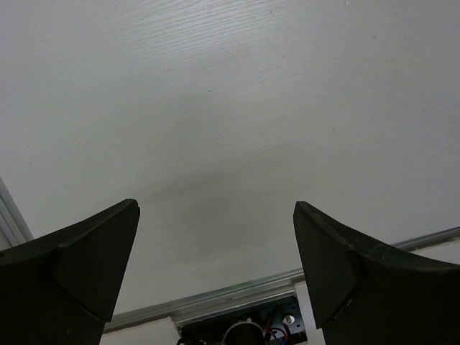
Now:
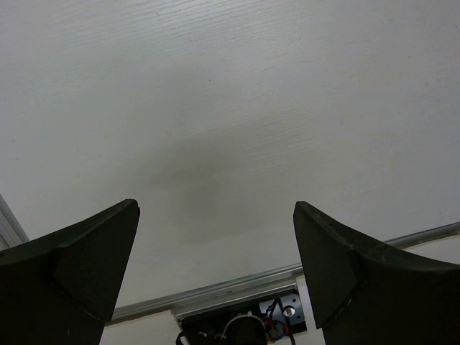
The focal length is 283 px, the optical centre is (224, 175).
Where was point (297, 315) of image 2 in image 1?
[296, 324]
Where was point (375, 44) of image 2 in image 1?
[361, 58]
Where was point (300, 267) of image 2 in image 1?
[300, 273]
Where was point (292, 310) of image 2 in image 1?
[292, 317]
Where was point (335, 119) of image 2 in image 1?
[327, 127]
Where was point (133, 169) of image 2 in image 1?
[137, 174]
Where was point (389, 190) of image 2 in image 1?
[383, 196]
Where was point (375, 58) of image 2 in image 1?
[362, 71]
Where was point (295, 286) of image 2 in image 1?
[294, 293]
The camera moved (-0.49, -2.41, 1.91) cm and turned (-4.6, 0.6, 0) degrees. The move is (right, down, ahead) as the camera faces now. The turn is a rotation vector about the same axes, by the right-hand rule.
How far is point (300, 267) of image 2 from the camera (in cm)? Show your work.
In image 1: (300, 273)
Lens distortion: small
Without the rotation = (300, 273) rotated by (4.6, -0.6, 0) degrees = (295, 248)
Parallax in y = 248 - 267 = -19 px
Pixels from centre = 248 - 175 = 73 px
Depth = (focal length × move down - pixels from centre × move ahead) / parallax = (283 × (-2.41) - 73 × 1.91) / (-19) = (-682.03 - 139.43) / (-19) = -821.46 / (-19) = 43.2 cm
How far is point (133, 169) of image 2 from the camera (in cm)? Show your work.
In image 1: (137, 174)
Lens distortion: small
Without the rotation = (137, 174) rotated by (4.6, -0.6, 0) degrees = (133, 151)
Parallax in y = 151 - 169 = -18 px
Pixels from centre = 151 - 175 = -24 px
Depth = (focal length × move down - pixels from centre × move ahead) / parallax = (283 × (-2.41) - (-24) × 1.91) / (-18) = (-682.03 - (-45.84)) / (-18) = -636.19 / (-18) = 35.3 cm
